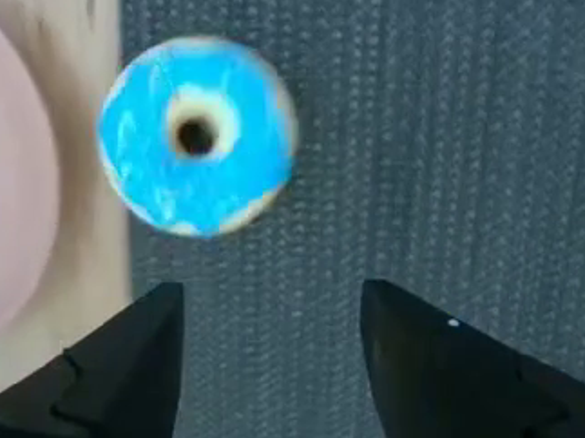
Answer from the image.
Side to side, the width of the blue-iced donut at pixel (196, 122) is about 0.081 m.
